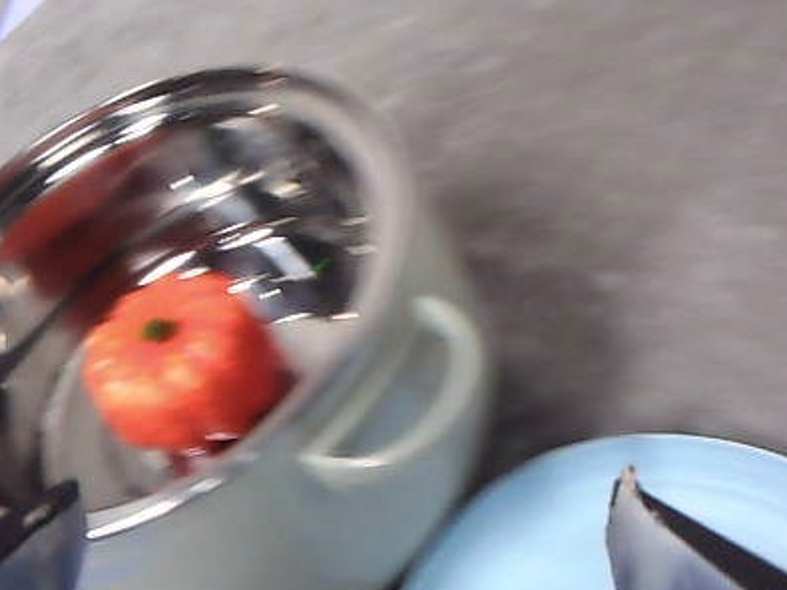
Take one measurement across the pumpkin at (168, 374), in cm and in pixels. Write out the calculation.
Physical size ~ 7.4 cm
Edges: (103, 419), (255, 317)
Size in the image = sqrt((255 - 103)**2 + (419 - 317)**2) = 183 px
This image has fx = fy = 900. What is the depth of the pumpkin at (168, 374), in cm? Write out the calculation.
Depth = focal length * physical size / size in the image = 900 * 7.4 / 183 = 36.4 cm
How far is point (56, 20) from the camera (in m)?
0.83
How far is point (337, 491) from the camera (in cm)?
30.6
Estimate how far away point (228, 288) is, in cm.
38.5
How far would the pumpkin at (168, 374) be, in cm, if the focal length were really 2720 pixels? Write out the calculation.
Depth = focal length * physical size / size in the image = 2720 * 7.4 / 183 = 110.0 cm
